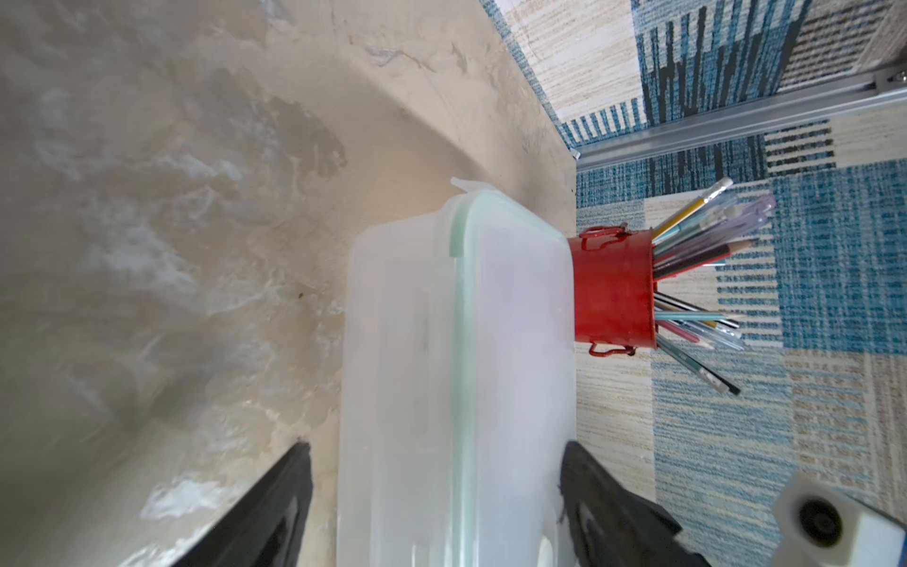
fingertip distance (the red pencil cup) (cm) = 21.5
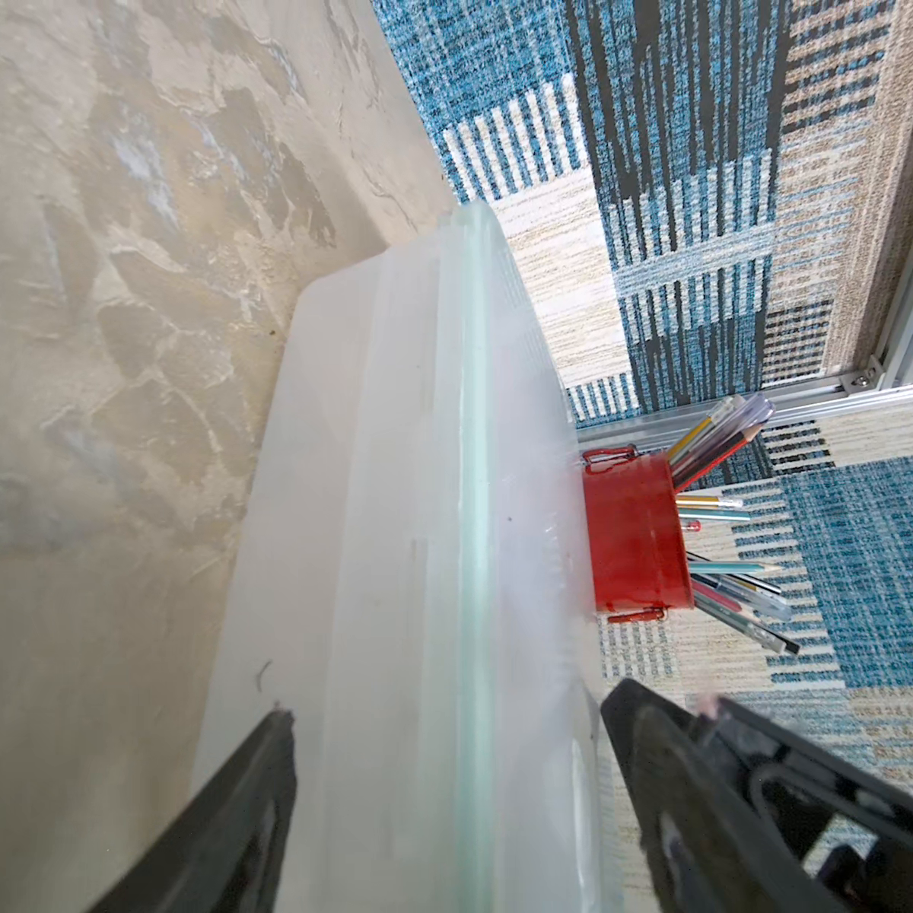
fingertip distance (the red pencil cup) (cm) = 22.1
